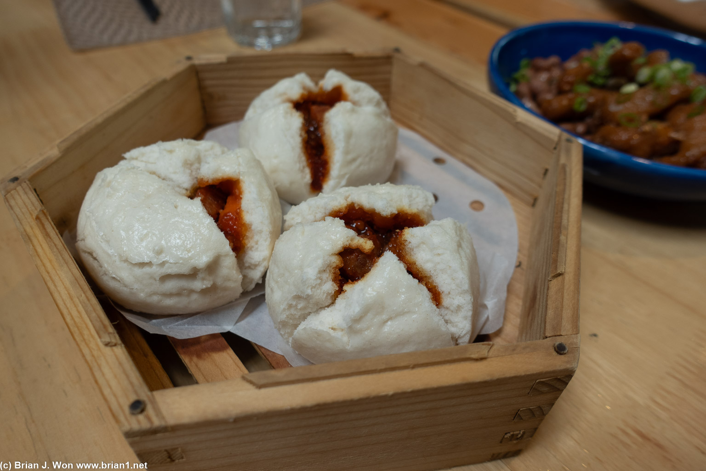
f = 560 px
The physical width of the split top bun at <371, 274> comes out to 0.071 meters.
